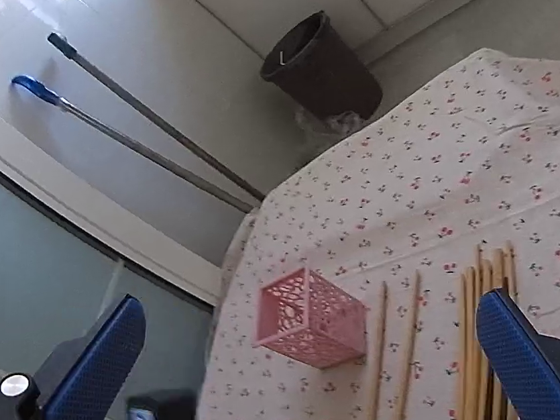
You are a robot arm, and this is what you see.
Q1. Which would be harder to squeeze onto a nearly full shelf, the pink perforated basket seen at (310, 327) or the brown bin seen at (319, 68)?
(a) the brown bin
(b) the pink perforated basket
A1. (a) the brown bin

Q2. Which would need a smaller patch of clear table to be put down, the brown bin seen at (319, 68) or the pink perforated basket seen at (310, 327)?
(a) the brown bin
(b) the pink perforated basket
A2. (b) the pink perforated basket

